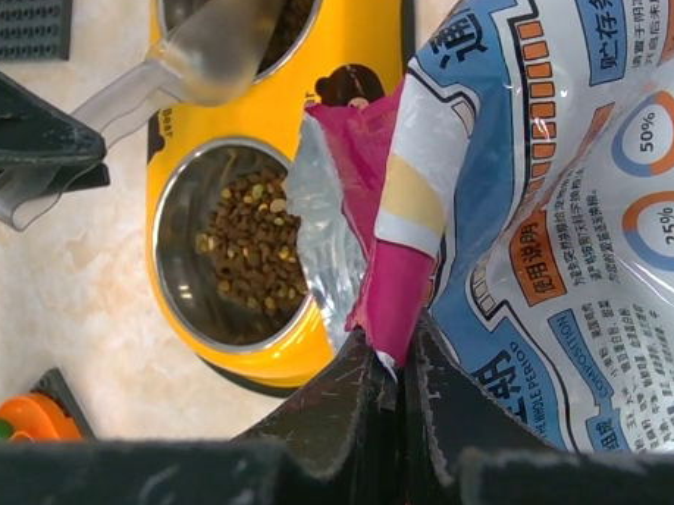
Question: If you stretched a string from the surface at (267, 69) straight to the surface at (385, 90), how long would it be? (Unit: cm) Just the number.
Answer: 7.4

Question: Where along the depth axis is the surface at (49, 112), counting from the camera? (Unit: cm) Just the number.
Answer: 33.4

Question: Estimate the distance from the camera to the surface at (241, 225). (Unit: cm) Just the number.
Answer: 44.0

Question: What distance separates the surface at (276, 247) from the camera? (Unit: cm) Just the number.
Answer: 42.8

